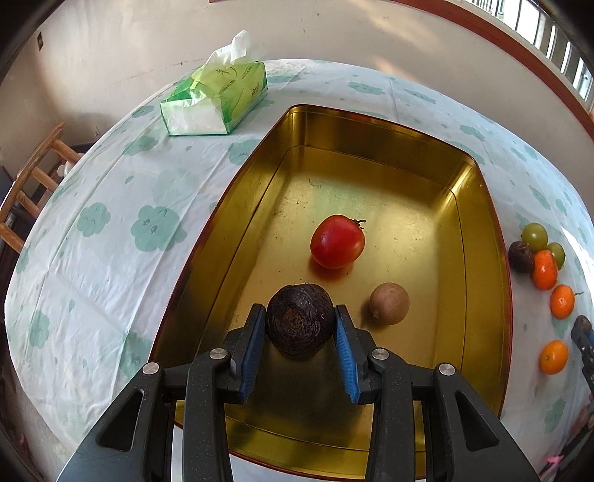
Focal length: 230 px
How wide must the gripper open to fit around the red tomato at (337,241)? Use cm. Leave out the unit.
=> 3.3
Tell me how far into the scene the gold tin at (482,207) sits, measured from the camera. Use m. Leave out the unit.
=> 0.130
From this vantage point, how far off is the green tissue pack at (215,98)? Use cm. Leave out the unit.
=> 19.1
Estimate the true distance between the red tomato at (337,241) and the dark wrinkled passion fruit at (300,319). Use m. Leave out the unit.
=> 0.051
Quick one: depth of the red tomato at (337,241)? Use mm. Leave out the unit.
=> 131
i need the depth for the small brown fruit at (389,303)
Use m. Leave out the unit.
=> 0.118
